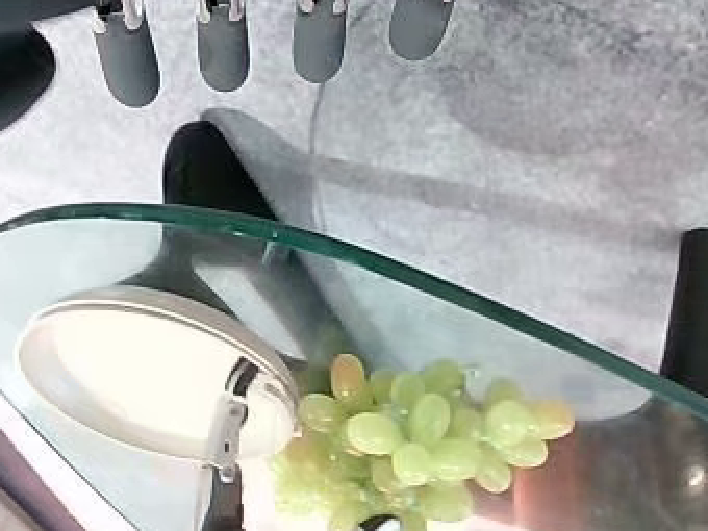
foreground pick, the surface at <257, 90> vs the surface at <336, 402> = surface at <336, 402>
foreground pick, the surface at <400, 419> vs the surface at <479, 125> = surface at <400, 419>
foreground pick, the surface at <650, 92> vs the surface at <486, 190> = surface at <650, 92>
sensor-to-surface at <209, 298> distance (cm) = 38.9
